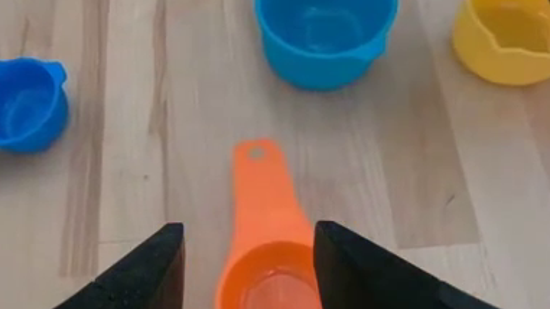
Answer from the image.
Of the orange cup near (276, 295) and the point at (84, 64), the lower depth value goes to the orange cup near (276, 295).
A string stretched from the light blue cup near (322, 13) to the orange cup near (276, 295) would measure 196 millimetres.
Looking through the camera, the light blue cup near (322, 13) is about 340 millimetres away.
The point at (530, 132) sits 317 millimetres from the camera.
Relative to the camera, the point at (518, 224) sits at a depth of 296 millimetres.
Comparing the point at (461, 12) and the point at (195, 0), the more distant object is the point at (195, 0).
